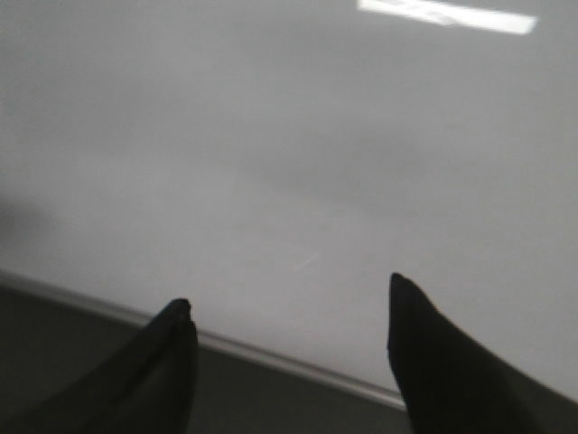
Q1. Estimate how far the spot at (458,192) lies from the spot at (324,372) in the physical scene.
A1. Going straight from the spot at (324,372) to the spot at (458,192) covers 8.4 inches.

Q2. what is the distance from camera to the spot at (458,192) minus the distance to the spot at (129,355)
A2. The distance from the camera to the spot at (458,192) exceeds that to the spot at (129,355) by 9.4 inches.

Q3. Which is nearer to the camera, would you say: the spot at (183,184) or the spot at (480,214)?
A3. Weighing the spot at (183,184) against the spot at (480,214) for camera distance, the nearer is the spot at (480,214).

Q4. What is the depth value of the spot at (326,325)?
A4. The spot at (326,325) appears at a camera distance of 15.5 inches.

